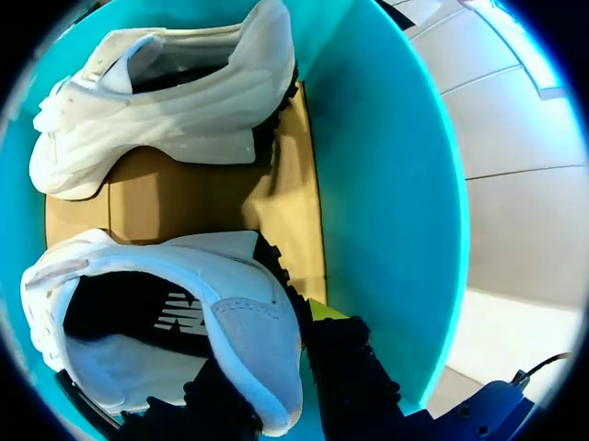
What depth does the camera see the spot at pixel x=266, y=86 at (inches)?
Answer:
3.3 in
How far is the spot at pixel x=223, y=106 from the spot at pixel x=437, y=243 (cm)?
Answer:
12.5 cm
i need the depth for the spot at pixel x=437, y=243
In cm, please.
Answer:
7.0 cm
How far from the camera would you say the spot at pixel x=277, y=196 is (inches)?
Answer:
6.8 in
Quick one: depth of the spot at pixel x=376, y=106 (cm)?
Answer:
9.1 cm
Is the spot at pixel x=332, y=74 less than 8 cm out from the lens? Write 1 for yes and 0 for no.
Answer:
0
